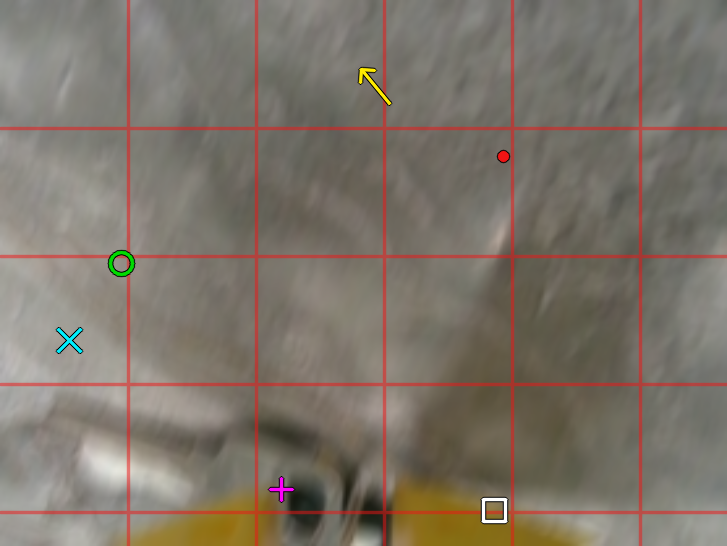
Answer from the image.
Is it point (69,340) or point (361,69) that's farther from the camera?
point (69,340)

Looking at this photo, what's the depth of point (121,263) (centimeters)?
8.8 centimeters

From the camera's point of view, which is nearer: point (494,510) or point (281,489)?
point (494,510)

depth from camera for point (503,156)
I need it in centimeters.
6.5 centimeters

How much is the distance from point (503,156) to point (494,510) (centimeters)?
4.3 centimeters

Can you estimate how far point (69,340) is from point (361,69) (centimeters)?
6.6 centimeters

